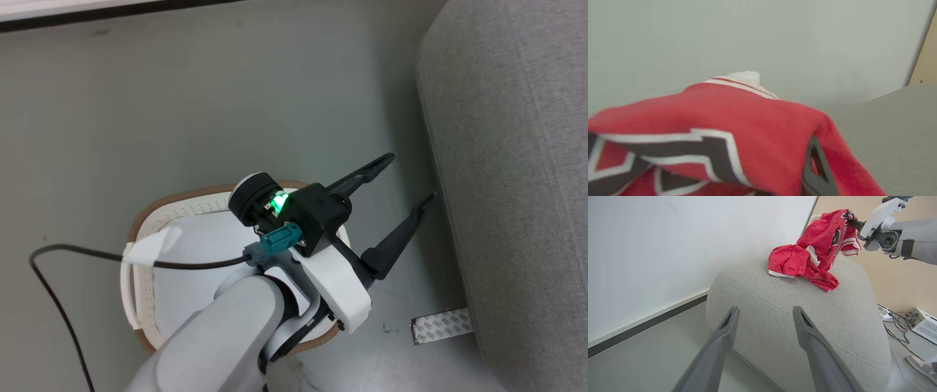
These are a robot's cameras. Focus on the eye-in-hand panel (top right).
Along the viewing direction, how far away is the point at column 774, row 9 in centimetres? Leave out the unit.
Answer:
54.0
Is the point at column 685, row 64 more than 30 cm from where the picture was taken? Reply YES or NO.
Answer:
YES
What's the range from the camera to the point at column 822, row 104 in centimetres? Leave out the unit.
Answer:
73.6
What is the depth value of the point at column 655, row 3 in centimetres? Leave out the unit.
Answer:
43.7
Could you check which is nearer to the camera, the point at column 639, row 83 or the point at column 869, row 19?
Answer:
point at column 639, row 83
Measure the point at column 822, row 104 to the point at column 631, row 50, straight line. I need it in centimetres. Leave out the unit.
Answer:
48.2
